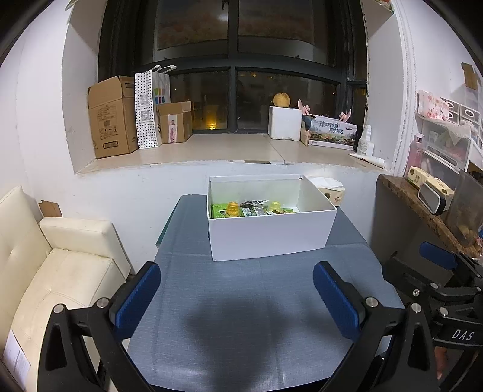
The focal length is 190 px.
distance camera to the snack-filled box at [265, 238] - 39 cm
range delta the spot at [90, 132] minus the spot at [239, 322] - 36 cm
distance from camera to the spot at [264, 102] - 99 cm
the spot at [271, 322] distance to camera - 28 cm
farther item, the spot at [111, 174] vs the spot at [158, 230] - The spot at [158, 230]
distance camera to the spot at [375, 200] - 71 cm
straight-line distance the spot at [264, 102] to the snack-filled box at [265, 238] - 94 cm
